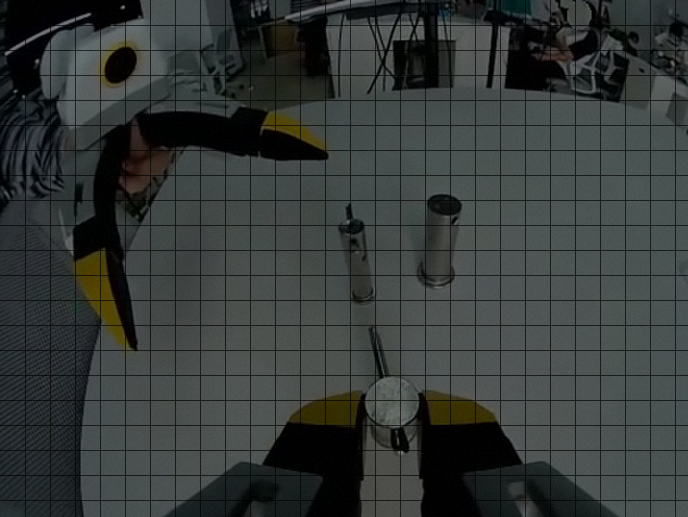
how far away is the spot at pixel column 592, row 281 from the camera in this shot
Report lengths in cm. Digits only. 17.9
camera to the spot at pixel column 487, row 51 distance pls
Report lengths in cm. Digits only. 143.4
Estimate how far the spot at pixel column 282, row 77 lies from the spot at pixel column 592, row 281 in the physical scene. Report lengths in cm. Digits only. 381.0
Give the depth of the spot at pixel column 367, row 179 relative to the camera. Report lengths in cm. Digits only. 29.5
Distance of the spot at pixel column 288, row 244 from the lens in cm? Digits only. 25.1
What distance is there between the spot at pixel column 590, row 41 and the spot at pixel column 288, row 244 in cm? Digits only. 257.8
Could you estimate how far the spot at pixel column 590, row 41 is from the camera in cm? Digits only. 121.5
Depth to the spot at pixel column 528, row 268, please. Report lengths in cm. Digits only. 19.9
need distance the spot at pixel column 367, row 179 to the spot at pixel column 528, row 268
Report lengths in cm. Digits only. 17.3
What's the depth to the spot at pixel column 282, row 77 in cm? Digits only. 315.1
